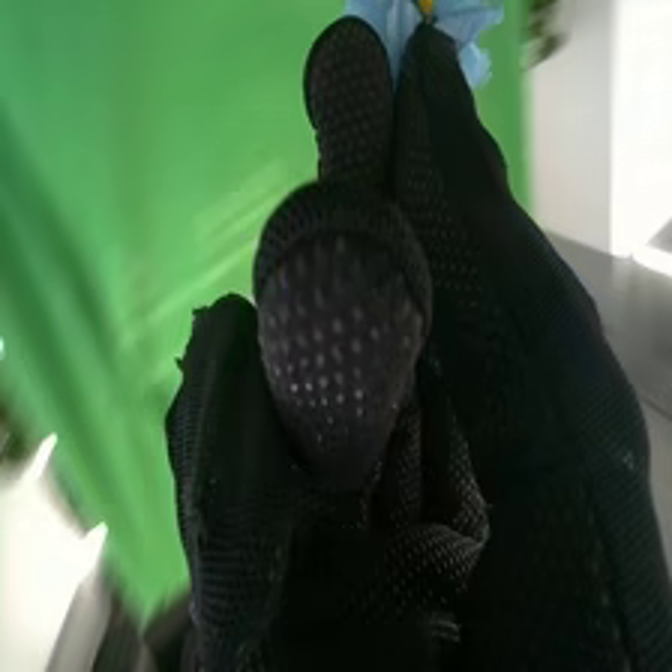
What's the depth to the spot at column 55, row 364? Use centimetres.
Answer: Depth: 106.5 centimetres.
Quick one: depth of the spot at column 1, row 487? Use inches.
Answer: That's 88.6 inches.
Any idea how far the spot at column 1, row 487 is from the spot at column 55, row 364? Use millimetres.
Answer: 1875 millimetres or so.
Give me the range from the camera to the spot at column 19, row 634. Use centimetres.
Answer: About 220.8 centimetres from the camera.
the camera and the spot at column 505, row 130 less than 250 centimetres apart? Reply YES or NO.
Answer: YES
